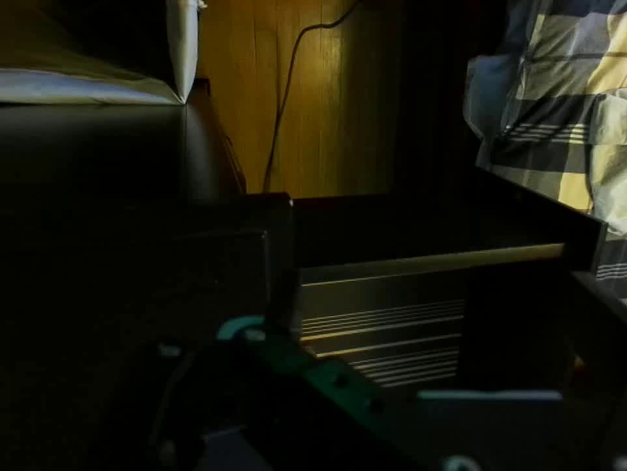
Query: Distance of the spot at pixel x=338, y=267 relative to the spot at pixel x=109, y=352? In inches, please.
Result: 5.8 in
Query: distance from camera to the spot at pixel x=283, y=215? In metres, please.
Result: 0.246 m
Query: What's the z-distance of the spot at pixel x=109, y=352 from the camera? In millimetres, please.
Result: 251 mm
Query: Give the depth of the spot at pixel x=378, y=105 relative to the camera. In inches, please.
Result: 55.4 in
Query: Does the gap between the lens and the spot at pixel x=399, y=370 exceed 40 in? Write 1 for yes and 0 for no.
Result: 0
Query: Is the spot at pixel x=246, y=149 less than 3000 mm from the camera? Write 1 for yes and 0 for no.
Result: 1
